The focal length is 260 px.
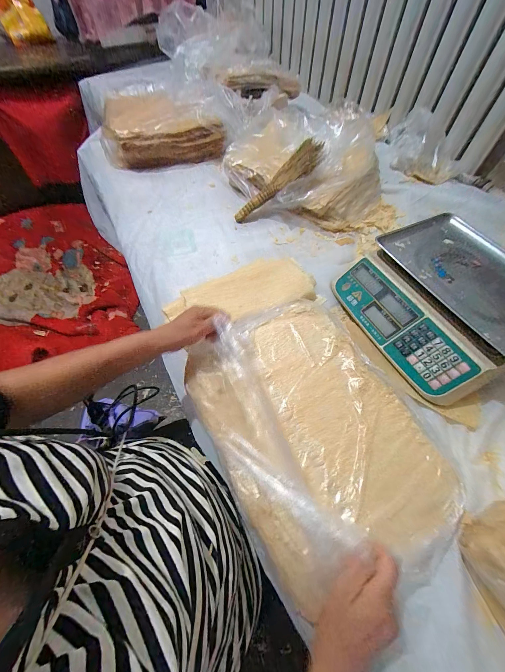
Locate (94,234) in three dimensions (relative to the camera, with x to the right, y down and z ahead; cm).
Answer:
(-99.2, -64.3, 163.0)

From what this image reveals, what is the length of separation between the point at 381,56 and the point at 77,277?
169.8 centimetres

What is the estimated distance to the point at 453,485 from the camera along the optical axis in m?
0.377

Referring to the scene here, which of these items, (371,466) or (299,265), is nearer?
(371,466)

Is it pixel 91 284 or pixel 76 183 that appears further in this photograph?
pixel 76 183

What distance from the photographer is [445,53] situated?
32.74 inches

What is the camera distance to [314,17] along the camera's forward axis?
117.2 centimetres

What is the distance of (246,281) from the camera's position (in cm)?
59.0

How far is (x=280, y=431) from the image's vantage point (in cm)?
41.3

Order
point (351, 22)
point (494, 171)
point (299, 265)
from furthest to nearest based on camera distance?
point (351, 22)
point (494, 171)
point (299, 265)

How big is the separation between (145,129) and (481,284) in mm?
1023

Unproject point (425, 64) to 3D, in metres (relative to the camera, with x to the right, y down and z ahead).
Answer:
(0.595, -0.932, 0.889)

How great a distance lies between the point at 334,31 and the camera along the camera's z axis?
1.098 metres

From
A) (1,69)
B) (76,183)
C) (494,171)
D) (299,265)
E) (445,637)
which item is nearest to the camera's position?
(445,637)

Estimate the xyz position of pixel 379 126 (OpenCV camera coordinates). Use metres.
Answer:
(0.510, -0.840, 1.040)

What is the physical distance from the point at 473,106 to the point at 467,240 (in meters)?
0.618

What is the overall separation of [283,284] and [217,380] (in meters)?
0.284

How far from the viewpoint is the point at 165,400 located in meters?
1.095

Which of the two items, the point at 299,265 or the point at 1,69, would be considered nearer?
the point at 299,265

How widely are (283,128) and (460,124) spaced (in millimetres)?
598

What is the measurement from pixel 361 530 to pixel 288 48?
1.942 meters

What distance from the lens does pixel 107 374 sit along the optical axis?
38.3 cm

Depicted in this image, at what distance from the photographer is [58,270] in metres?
1.437
